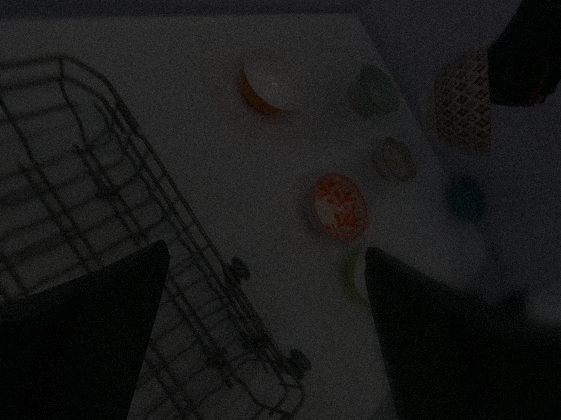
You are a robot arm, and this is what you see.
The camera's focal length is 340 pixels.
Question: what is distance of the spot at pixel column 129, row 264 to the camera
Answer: 4.5 in

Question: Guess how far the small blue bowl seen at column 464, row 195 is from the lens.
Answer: 33.1 in

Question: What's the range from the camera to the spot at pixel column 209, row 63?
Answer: 21.7 in

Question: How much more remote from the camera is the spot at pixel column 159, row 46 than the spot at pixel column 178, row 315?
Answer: 4.1 in

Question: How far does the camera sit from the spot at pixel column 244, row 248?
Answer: 19.1 in

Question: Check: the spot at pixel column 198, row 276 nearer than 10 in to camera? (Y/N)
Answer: N

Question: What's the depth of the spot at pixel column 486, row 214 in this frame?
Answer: 34.0 in

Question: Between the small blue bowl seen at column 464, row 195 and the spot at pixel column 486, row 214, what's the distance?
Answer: 3.5 in

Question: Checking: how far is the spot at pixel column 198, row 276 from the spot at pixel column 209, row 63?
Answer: 13.5 in

